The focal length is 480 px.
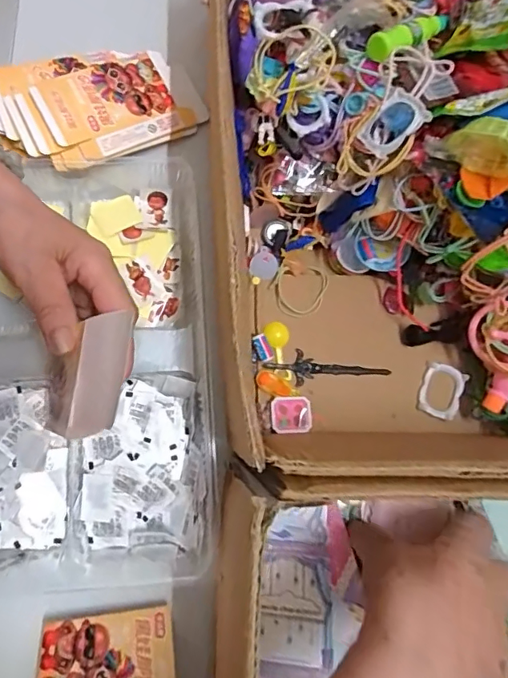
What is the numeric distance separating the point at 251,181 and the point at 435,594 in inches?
12.26

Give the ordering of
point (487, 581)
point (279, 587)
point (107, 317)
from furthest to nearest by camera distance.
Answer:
point (279, 587) → point (487, 581) → point (107, 317)

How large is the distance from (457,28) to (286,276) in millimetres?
226

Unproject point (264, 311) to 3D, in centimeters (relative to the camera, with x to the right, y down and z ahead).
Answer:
(0.5, -2.8, 42.0)

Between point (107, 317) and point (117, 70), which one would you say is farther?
point (117, 70)

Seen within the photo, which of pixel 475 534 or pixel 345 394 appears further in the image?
pixel 345 394

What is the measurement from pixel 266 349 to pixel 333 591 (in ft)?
0.59

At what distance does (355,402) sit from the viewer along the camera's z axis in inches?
16.66

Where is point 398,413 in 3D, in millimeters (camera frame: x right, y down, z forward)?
(110, 54, 425)

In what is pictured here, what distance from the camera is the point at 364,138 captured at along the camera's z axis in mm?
340

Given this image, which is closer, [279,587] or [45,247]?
[45,247]

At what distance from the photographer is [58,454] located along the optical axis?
0.38 m

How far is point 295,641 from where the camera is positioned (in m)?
0.39

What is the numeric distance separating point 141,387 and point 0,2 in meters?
0.42

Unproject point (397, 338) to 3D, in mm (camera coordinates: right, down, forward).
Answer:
(115, -6, 437)

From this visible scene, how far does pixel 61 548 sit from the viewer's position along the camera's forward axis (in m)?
0.38

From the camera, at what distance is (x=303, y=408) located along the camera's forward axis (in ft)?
1.37

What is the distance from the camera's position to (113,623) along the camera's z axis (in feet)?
1.21

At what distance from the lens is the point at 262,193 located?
0.41m

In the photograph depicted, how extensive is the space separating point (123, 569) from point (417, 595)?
19.5 cm

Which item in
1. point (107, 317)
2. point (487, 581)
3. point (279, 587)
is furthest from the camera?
point (279, 587)

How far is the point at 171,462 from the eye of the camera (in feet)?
1.27

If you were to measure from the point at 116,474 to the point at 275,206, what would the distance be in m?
0.25
